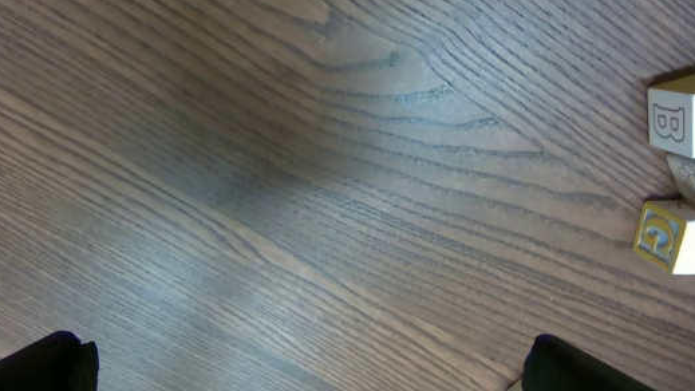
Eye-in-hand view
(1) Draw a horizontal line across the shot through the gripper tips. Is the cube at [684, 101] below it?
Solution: No.
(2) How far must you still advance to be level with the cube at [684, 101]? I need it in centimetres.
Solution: 12.3 centimetres in the pointing direction.
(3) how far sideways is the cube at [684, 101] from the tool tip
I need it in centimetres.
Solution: Looks like 17.5 centimetres right.
